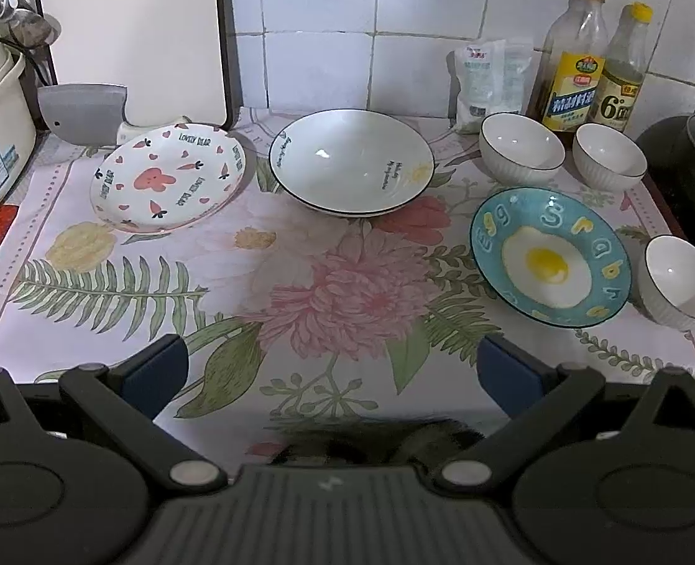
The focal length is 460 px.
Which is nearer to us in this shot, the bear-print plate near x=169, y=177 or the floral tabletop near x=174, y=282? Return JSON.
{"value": "floral tabletop"}
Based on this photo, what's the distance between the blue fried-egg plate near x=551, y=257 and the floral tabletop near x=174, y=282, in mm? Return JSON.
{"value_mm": 420}
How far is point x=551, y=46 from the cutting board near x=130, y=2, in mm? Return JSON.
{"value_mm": 585}
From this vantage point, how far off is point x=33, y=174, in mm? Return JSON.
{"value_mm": 545}
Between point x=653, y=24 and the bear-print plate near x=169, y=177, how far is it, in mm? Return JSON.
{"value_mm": 748}
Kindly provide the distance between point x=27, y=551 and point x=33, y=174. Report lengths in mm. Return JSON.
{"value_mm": 678}
